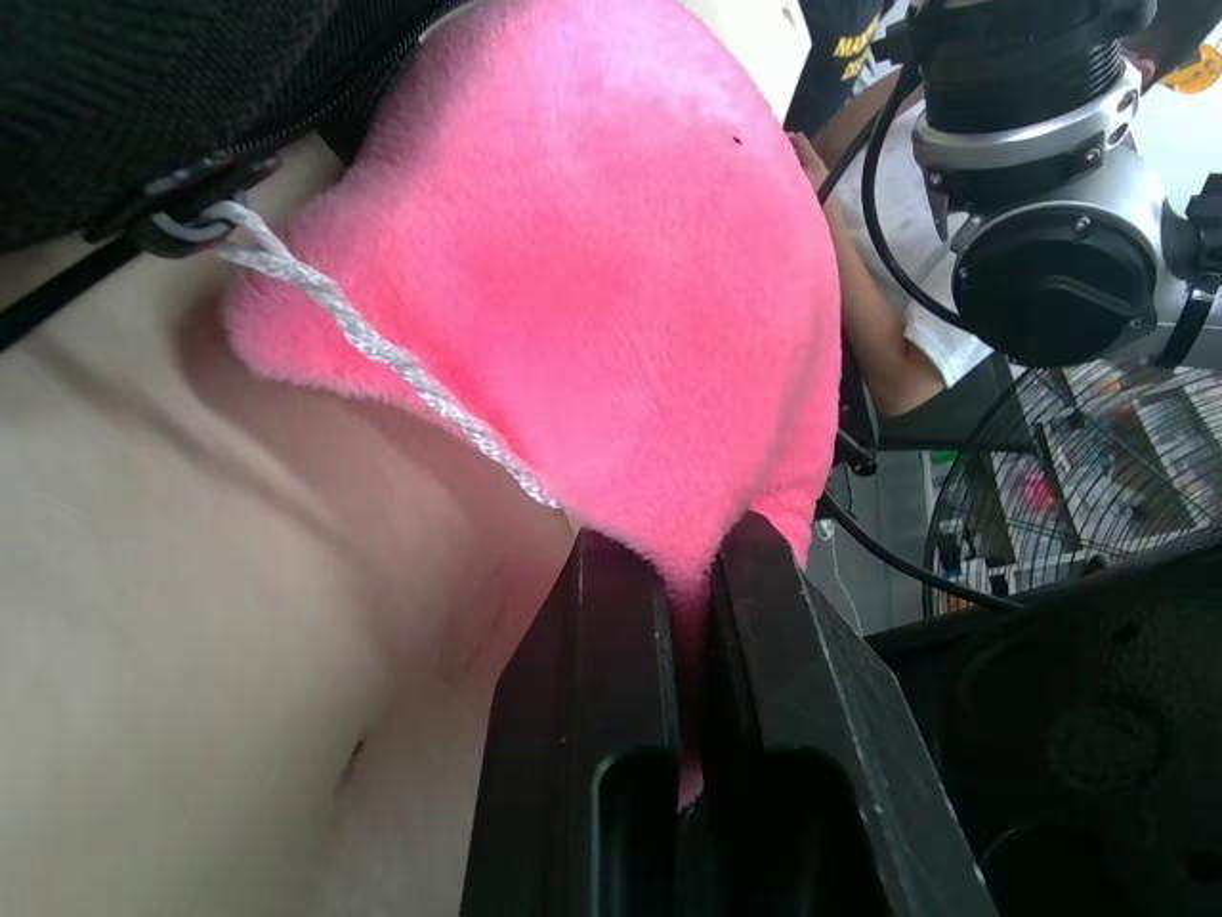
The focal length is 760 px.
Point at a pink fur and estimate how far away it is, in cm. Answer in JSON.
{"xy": [575, 214], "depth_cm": 8.5}
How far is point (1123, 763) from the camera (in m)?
0.193
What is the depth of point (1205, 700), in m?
0.190
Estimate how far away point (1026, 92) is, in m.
0.232
